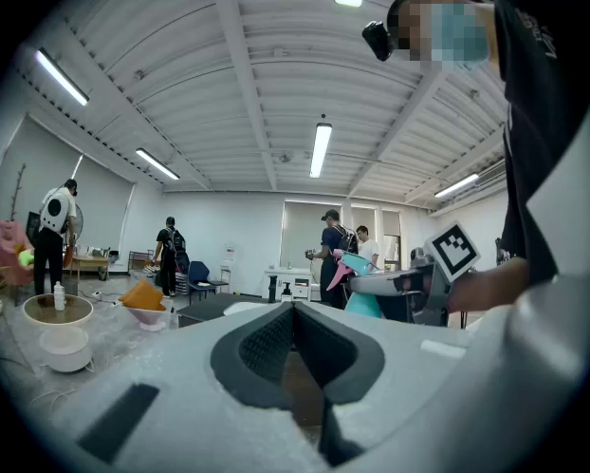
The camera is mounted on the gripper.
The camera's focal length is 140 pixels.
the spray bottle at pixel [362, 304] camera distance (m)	0.20
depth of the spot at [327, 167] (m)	2.79
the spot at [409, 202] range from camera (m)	3.50
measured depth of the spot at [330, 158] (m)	2.49
